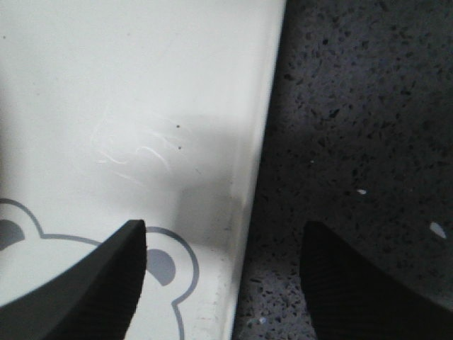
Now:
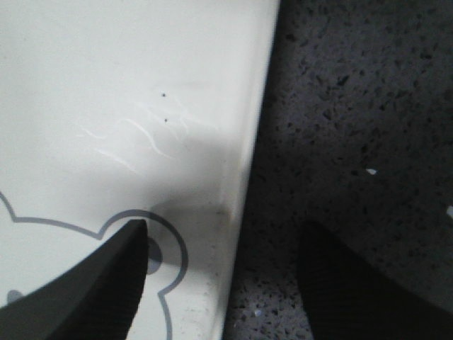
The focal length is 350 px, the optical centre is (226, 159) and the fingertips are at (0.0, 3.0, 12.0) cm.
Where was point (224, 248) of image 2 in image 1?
[232, 261]
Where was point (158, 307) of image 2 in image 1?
[171, 315]
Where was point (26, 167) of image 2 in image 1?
[54, 189]
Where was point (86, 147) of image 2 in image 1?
[109, 172]
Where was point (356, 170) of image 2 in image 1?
[348, 190]
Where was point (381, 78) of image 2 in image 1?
[368, 111]
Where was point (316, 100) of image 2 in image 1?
[311, 130]
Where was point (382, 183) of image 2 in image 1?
[372, 202]
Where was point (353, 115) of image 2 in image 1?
[344, 143]
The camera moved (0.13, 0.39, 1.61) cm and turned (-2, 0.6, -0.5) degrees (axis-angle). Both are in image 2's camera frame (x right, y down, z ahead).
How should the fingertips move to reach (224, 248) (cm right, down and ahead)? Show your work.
In image 1: (232, 261)
Lens distortion: small
Without the rotation = (232, 261) rotated by (2, -0.6, 0.5) degrees = (227, 248)
Disparity in x = 227 - 224 = 3 px, too small to triangulate
Depth by eye ~ 12.7 cm
Right of the camera = (x - centre x) * depth / focal length = (224 - 226) * 12.7 / 350 = -0.1 cm
Down from the camera = (y - centre y) * depth / focal length = (248 - 159) * 12.7 / 350 = 3.2 cm
Offset = (right, down, depth) - fingertips = (-0.1, 3.2, 12.7) - (0.0, 3.0, 12.0) = (-0.1, 0.2, 0.7) cm
Between the fingers? maybe
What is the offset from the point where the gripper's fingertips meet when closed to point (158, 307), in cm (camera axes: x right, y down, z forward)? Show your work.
In image 1: (171, 315)
Lens distortion: small
Without the rotation = (171, 315) rotated by (2, -0.6, 0.5) degrees = (167, 300)
Disparity in x = 167 - 158 = 9 px, too small to triangulate
Depth by eye ~ 13.9 cm
Right of the camera = (x - centre x) * depth / focal length = (158 - 226) * 13.9 / 350 = -2.7 cm
Down from the camera = (y - centre y) * depth / focal length = (307 - 159) * 13.9 / 350 = 5.9 cm
Offset = (right, down, depth) - fingertips = (-2.7, 5.9, 13.9) - (0.0, 3.0, 12.0) = (-2.7, 2.9, 1.9) cm
Between the fingers? no
